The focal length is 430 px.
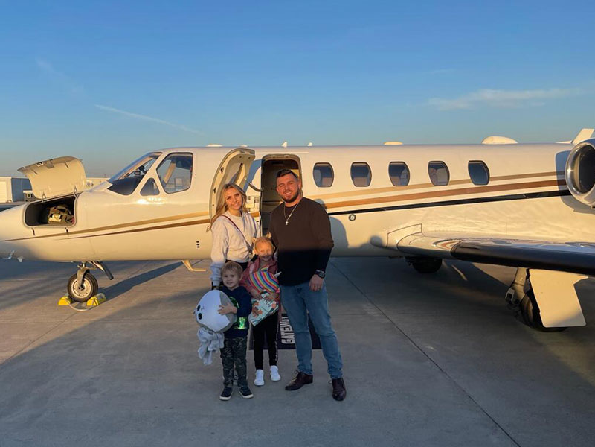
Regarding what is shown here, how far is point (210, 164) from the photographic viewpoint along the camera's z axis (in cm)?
750

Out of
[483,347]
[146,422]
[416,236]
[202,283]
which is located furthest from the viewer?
[202,283]

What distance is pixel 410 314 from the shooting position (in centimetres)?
693

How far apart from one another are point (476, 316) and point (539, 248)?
187cm

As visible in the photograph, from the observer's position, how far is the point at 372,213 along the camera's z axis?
755 cm

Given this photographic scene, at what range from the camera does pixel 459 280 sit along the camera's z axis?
9481 millimetres

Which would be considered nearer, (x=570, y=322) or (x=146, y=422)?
(x=146, y=422)

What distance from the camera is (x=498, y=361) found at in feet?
16.5

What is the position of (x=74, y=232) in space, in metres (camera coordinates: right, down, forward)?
(-3.65, 0.14, 7.07)

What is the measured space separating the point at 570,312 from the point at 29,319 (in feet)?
25.7

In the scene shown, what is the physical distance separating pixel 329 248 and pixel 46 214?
19.9 ft

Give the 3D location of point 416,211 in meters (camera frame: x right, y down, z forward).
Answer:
(2.08, -0.20, 7.62)

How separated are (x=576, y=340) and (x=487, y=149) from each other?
3.76 metres

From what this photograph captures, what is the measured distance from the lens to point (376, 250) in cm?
778

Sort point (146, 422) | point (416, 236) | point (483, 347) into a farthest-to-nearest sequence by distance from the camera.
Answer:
1. point (416, 236)
2. point (483, 347)
3. point (146, 422)

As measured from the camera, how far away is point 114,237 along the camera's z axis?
7140 millimetres

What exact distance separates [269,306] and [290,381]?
885mm

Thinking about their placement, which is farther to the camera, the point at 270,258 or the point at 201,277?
the point at 201,277

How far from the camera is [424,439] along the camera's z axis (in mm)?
3468

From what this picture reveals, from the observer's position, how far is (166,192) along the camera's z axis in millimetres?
7228

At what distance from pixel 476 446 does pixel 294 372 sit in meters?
1.91

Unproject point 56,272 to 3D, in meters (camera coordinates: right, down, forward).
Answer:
(-6.08, 1.23, 10.91)

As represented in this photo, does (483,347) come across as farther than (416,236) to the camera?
No
